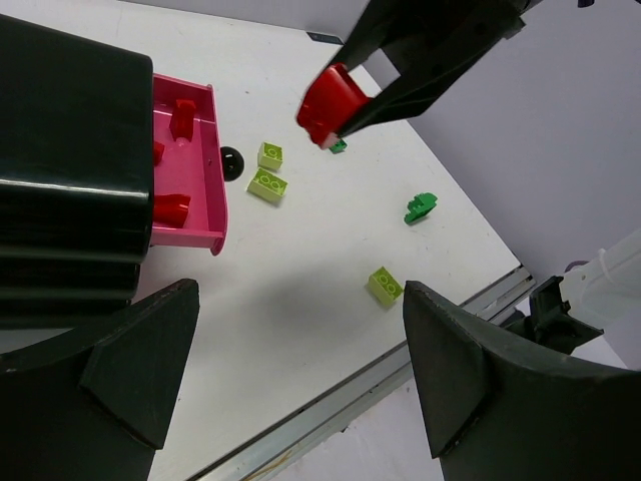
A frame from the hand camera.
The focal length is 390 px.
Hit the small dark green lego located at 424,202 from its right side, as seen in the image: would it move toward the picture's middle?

yes

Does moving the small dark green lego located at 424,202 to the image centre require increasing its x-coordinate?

no

